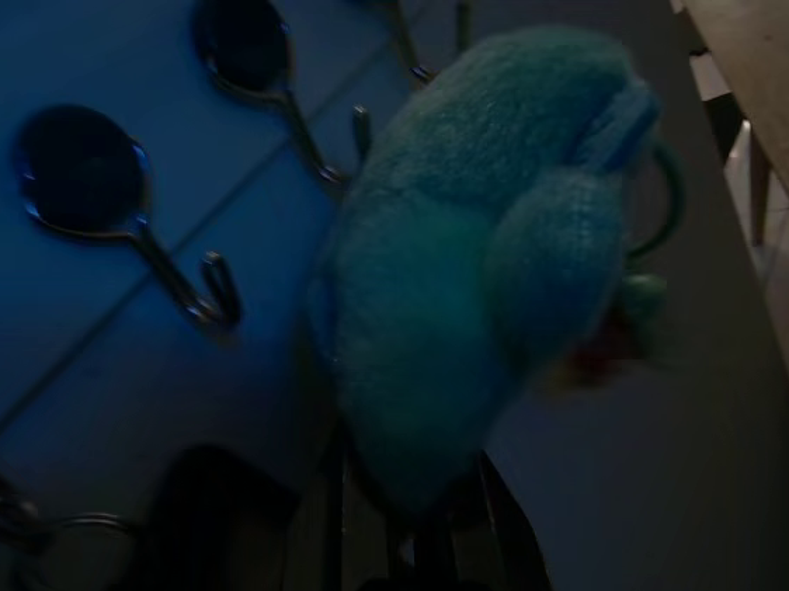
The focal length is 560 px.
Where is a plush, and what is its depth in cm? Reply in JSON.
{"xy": [479, 268], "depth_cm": 7.0}
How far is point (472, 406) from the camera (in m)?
0.067
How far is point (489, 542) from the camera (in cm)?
7.2
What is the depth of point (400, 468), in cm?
7.1
